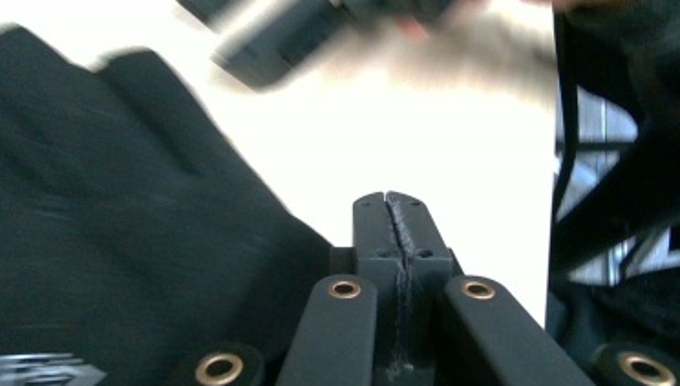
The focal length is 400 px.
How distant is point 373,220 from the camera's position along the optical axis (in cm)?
9.2

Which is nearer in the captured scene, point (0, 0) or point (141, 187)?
point (141, 187)

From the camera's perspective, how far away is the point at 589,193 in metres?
0.39

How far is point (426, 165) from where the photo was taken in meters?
0.18

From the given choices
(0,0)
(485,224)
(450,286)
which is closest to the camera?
(450,286)

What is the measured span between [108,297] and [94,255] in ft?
0.04

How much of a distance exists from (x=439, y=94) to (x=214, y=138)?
12.5 centimetres

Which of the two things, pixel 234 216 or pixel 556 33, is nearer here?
pixel 234 216

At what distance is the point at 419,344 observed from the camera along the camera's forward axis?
0.263ft

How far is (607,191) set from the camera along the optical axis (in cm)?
36.9

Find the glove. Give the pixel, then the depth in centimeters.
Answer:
[101, 209], 10.0 centimeters

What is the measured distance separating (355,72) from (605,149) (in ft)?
4.12

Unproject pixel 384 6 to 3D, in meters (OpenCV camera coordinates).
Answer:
(0.014, -0.057, 0.121)

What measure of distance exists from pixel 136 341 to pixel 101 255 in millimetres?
22

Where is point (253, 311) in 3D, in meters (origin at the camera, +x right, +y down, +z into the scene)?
(-0.023, 0.032, 0.107)

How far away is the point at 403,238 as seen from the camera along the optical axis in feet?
0.28

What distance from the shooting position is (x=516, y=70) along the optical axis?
0.25 meters

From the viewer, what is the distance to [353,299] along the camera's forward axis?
6.8 cm
